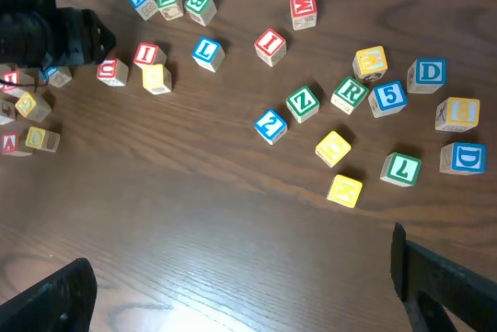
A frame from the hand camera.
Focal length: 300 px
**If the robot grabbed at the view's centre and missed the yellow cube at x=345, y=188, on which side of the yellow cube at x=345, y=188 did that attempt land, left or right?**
left

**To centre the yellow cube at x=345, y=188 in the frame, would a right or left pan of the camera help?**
right

